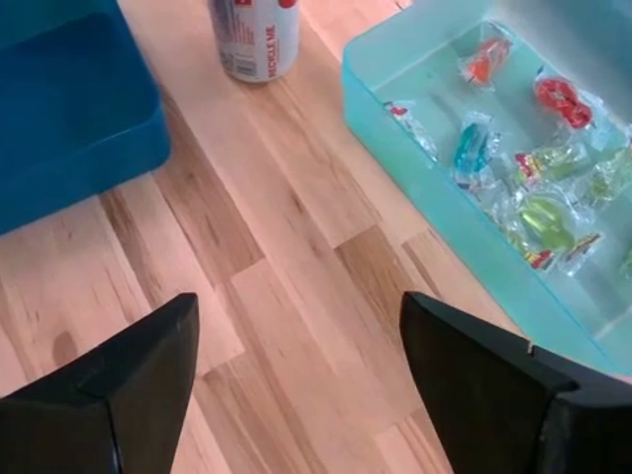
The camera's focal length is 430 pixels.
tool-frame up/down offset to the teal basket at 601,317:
down: 95 mm
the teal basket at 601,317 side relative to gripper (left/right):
right
